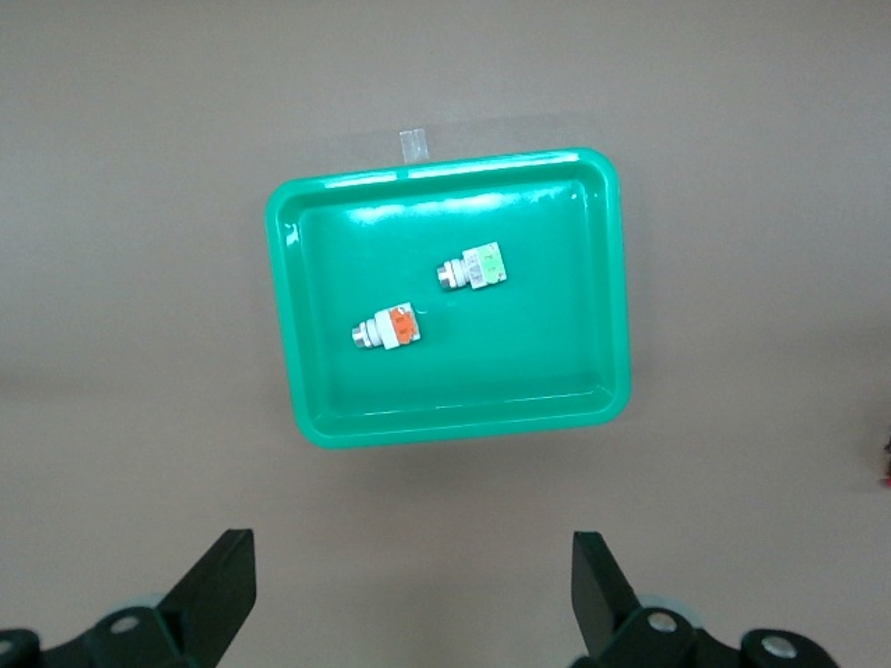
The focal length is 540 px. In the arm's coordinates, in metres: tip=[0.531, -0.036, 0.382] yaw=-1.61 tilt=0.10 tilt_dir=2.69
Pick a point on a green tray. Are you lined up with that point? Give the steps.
Green tray: pixel (524, 354)
Where the gripper would land: (454, 333)
Gap right in the picture: about 0.071 m
Gap up in the picture: about -0.022 m
Picture right, in the arm's axes = (cos(yaw), sin(yaw)) = (cos(-1.61), sin(-1.61)) = (-0.039, -0.999)
Picture up, in the arm's axes = (-sin(yaw), cos(yaw)) = (0.999, -0.039)
Move = gap right * picture right + gap up * picture up = 0.071 * (-0.039, -0.999) + (-0.022) * (0.999, -0.039) = (-0.025, -0.070) m
New position = tip + move = (0.531, -0.036) + (-0.025, -0.070) = (0.506, -0.106) m
Distance to move = sqrt((-0.025)^2 + (-0.070)^2) = 0.074 m
Lined up (within 0.02 m)? 0.074 >= 0.02, so no
